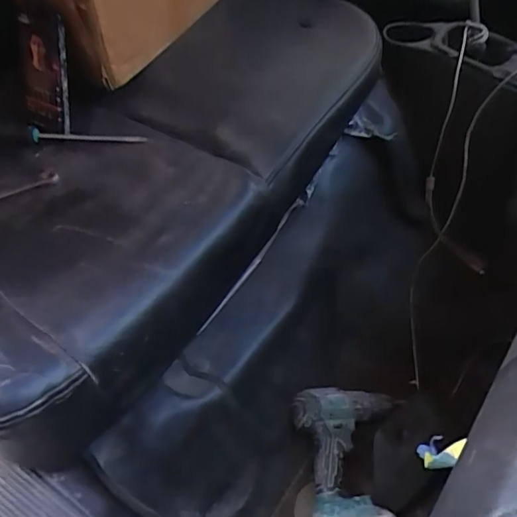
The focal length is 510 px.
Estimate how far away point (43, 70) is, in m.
0.660
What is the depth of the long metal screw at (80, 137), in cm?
68.9
